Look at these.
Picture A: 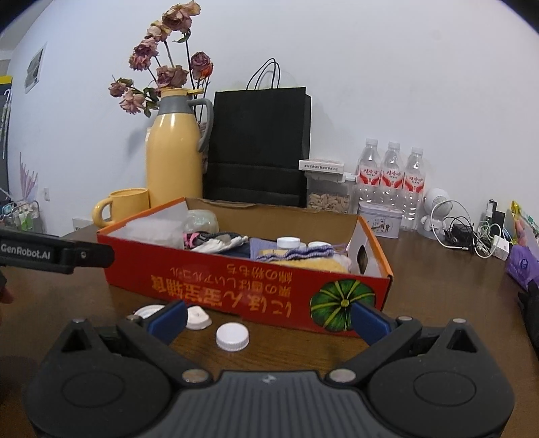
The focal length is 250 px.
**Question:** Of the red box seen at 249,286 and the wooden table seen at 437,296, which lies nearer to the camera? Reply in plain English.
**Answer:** The red box sits closer.

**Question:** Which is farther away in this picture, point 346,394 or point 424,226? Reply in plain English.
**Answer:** I'd go with point 424,226.

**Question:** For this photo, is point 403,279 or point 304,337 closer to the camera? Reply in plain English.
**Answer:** point 304,337

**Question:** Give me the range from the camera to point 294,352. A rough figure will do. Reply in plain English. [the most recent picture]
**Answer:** I'd say 20cm.

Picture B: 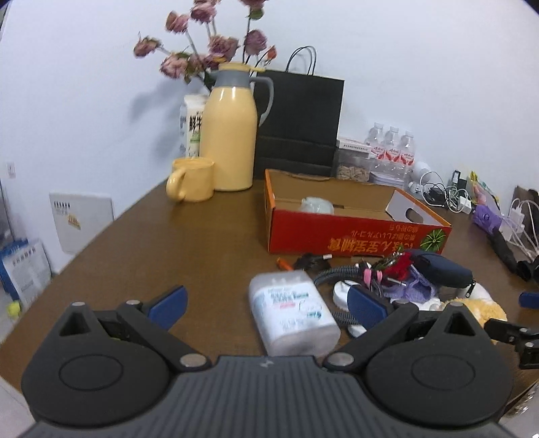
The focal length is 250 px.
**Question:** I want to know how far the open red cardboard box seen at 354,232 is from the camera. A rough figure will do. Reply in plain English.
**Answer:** 35cm, roughly.

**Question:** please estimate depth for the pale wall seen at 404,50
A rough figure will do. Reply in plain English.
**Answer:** Roughly 63cm.

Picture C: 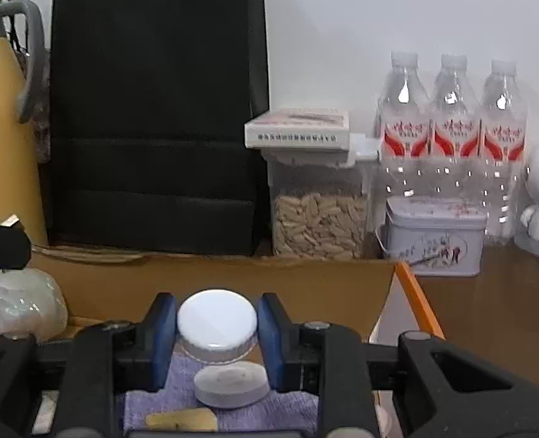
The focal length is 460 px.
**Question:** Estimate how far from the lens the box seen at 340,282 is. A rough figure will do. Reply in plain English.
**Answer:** Maybe 32cm.

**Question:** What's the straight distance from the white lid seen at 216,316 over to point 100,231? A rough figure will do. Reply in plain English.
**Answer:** Somewhere around 43cm.

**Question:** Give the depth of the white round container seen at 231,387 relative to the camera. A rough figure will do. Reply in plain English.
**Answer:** Somewhere near 22cm.

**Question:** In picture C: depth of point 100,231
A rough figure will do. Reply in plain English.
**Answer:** Approximately 52cm.

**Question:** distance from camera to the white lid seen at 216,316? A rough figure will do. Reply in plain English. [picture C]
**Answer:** Maybe 13cm.

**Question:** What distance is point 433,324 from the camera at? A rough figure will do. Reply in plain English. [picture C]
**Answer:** 22cm from the camera.

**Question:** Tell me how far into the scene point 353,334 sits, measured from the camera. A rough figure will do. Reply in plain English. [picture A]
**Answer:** Roughly 22cm from the viewpoint.

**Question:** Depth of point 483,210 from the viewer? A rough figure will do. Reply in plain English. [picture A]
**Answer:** That's 54cm.

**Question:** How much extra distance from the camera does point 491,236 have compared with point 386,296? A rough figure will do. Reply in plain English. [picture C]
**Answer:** by 21cm

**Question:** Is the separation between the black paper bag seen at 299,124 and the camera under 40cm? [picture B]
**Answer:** no

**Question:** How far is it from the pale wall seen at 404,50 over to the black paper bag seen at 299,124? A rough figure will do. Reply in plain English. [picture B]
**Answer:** approx 51cm

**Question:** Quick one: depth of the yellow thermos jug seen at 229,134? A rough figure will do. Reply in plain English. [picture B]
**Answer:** Close to 54cm.

